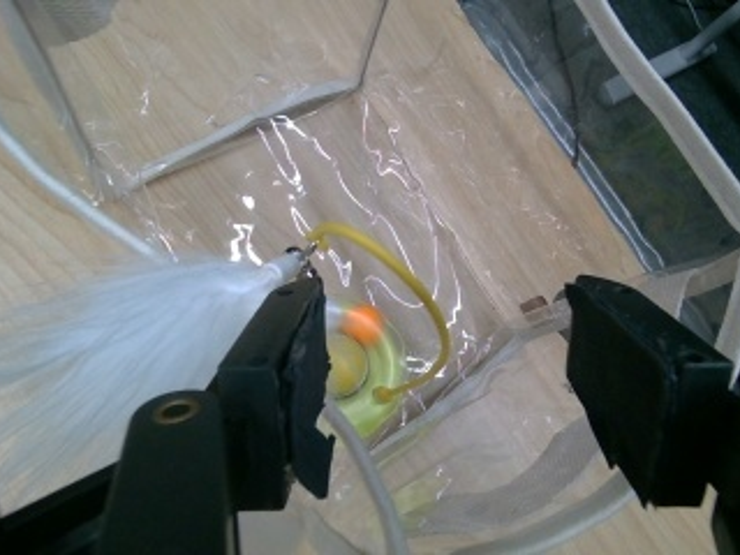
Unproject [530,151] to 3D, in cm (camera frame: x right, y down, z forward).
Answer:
(13.8, -10.8, 42.0)

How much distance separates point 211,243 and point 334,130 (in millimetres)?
124

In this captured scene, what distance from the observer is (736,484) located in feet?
0.204

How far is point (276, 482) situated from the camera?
7.3 cm

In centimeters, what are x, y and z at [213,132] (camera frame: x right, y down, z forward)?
(-10.7, -10.0, 35.4)

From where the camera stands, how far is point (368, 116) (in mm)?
391

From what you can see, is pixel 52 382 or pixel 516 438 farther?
pixel 516 438

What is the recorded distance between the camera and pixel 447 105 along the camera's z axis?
0.411 meters

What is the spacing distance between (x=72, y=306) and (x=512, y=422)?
297 mm

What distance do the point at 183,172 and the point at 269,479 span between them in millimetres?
312

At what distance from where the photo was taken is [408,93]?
0.405 m

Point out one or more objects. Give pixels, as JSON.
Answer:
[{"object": "feather cat toy", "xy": [91, 336]}]

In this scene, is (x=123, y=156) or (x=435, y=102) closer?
(x=123, y=156)

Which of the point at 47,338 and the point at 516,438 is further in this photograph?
the point at 516,438

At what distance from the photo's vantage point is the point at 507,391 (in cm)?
36.2

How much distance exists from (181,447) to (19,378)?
0.979 ft

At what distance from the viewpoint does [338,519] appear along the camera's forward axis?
31.6 centimetres

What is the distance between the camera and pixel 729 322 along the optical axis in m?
0.170
